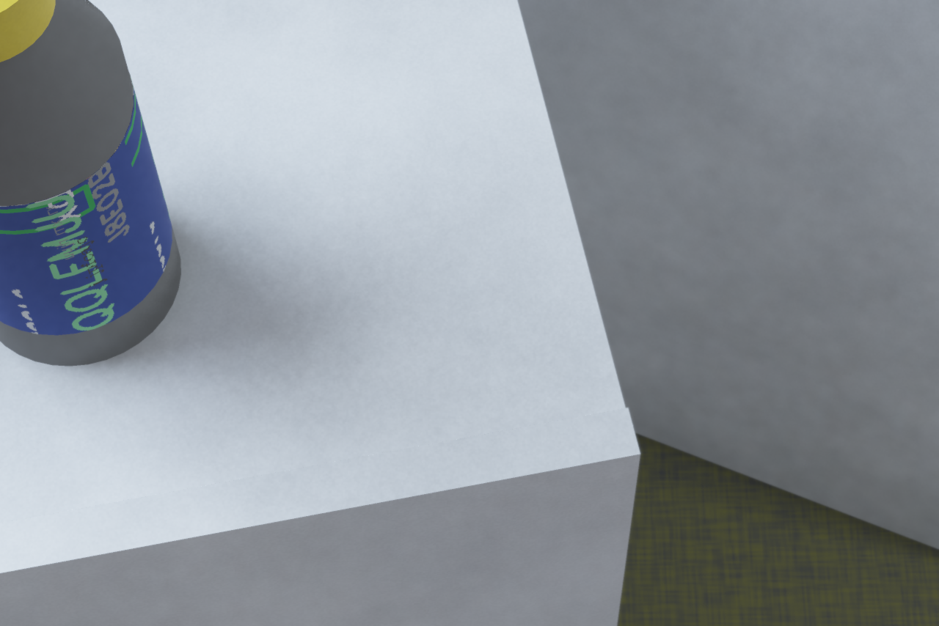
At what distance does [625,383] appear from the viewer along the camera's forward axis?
107.0 centimetres

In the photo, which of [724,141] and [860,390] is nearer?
[724,141]

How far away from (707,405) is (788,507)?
0.290 ft

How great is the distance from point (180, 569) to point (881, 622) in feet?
2.256

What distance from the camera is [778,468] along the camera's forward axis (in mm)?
1077

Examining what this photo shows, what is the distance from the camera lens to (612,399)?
0.447 metres

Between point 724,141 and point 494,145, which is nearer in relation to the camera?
point 494,145

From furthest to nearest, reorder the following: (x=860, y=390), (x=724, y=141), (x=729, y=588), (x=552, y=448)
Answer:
(x=729, y=588), (x=860, y=390), (x=724, y=141), (x=552, y=448)

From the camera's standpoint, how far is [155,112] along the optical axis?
490 millimetres

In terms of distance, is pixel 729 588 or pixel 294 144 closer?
pixel 294 144

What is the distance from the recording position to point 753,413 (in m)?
1.037

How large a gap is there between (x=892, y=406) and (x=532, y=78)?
52.7 centimetres

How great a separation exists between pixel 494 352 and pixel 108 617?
0.364 feet

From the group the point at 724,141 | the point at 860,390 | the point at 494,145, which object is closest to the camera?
the point at 494,145

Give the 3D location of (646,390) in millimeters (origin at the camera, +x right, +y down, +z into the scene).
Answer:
(97, 42, 1066)

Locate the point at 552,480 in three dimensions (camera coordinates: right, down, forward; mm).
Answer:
(19, 38, 443)

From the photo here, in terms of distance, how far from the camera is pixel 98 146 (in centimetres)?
39.4

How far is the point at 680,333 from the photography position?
100.0cm

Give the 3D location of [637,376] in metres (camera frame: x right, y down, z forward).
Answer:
(0.091, 0.034, 1.058)

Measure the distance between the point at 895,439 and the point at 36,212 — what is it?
678mm

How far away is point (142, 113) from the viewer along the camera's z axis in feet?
1.606

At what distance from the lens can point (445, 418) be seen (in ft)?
1.462

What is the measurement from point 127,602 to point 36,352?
62 mm
